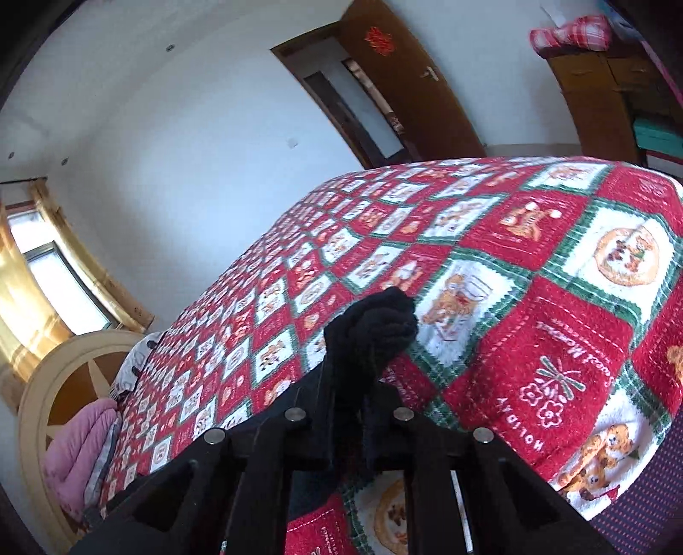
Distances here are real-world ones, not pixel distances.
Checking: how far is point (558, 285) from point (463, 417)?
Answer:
approx. 0.09 meters
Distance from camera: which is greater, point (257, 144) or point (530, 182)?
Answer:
point (257, 144)
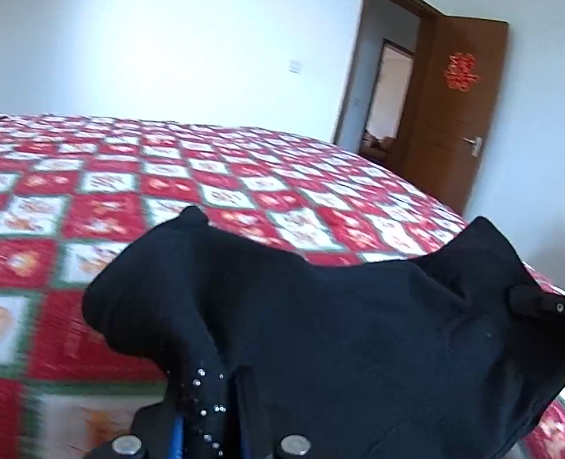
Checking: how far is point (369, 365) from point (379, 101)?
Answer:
approx. 5.00 meters
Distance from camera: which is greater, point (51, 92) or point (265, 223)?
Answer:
point (51, 92)
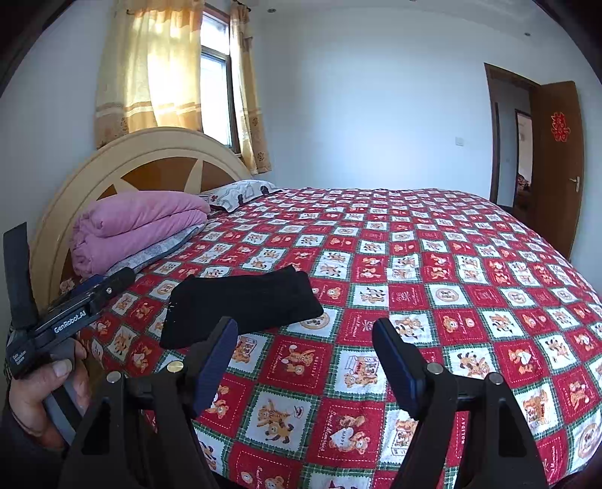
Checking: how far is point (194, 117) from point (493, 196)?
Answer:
approx. 2.96 meters
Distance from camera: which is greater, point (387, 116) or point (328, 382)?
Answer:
point (387, 116)
